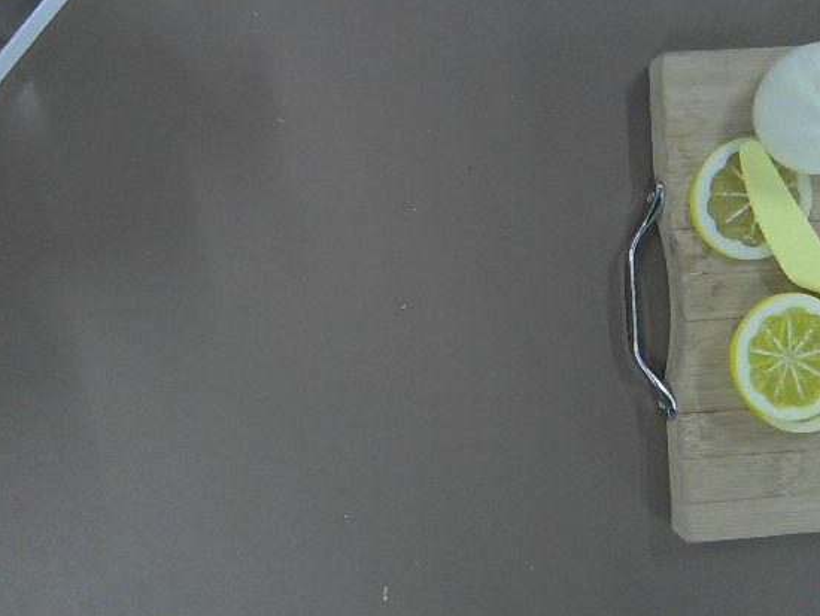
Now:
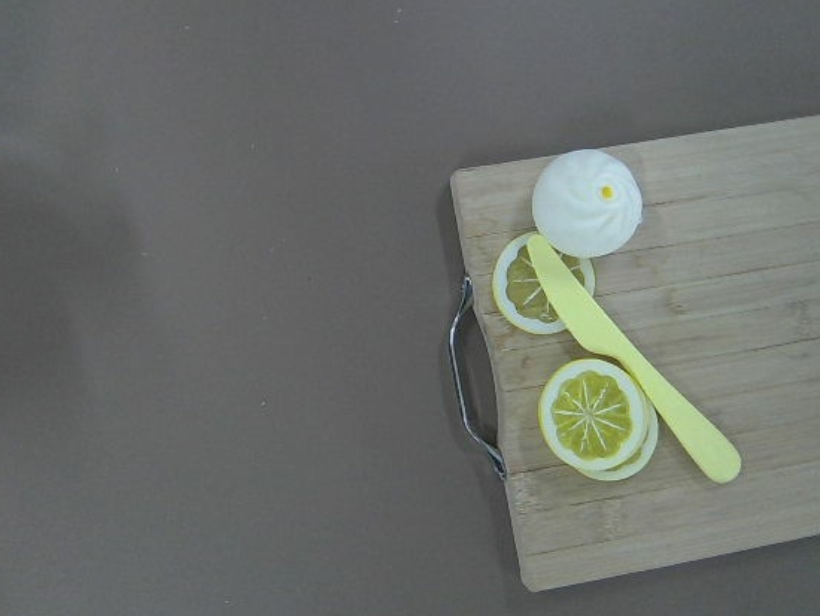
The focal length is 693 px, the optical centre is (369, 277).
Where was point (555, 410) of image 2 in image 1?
[751, 348]
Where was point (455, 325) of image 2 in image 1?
[636, 240]
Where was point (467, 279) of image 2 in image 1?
[659, 186]
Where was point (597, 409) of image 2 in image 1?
[799, 352]
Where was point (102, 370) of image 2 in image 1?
[225, 251]
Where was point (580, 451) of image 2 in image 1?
[774, 397]
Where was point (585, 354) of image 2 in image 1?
[790, 287]
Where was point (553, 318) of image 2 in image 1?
[758, 242]
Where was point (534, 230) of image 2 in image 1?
[750, 135]
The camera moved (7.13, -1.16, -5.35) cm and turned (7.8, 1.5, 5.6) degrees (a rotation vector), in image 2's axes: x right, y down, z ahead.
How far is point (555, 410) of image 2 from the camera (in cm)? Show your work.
In image 1: (751, 348)
Lens distortion: small
With the camera's turn undone = (751, 348) rotated by (-7.8, -1.5, -5.6) degrees = (745, 406)
Parallax in x = 745 − 555 = 190 px
Pixels from centre = 745 − 369 = 376 px
Depth = (focal length × move right − pixels from centre × move ahead) ÷ parallax = (693 × 7.13 − 376 × (-5.35)) ÷ 190 = (4941.09 − (-2011.6)) ÷ 190 = 6952.69 ÷ 190 = 36.6 cm
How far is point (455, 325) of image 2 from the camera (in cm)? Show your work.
In image 1: (636, 240)
Lens distortion: small
With the camera's turn undone = (636, 240) rotated by (-7.8, -1.5, -5.6) degrees = (615, 309)
Parallax in x = 615 − 455 = 160 px
Pixels from centre = 615 − 369 = 246 px
Depth = (focal length × move right − pixels from centre × move ahead) ÷ parallax = (693 × 7.13 − 246 × (-5.35)) ÷ 160 = (4941.09 − (-1316.1)) ÷ 160 = 6257.19 ÷ 160 = 39.1 cm
